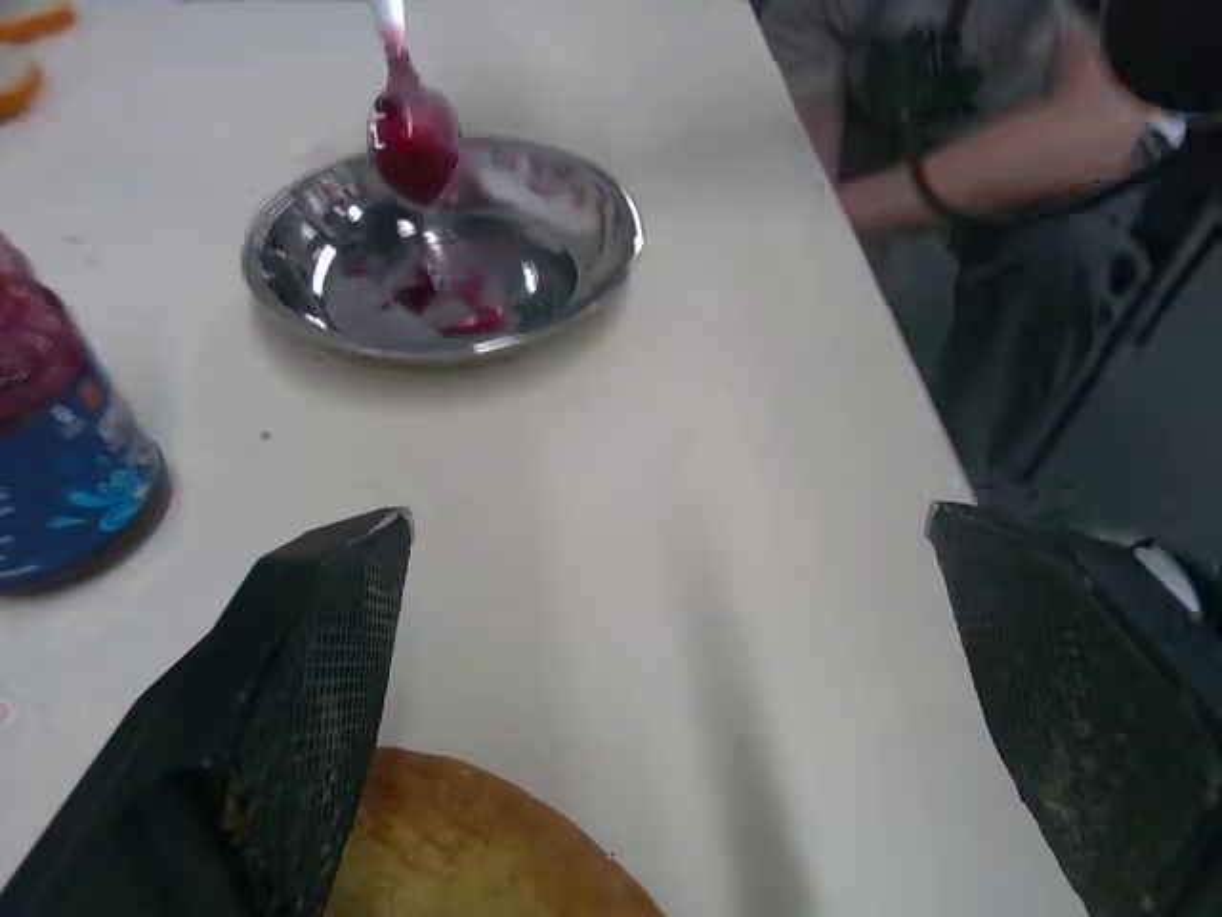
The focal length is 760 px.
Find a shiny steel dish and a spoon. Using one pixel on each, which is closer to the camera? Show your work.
Shiny steel dish: pixel (472, 276), depth ≈ 28.1 cm
Spoon: pixel (413, 123), depth ≈ 22.7 cm
Comparison: 22.7 < 28.1
Closer to the camera: spoon
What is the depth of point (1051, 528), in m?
0.080
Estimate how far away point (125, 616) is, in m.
0.190
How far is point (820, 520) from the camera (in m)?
0.212
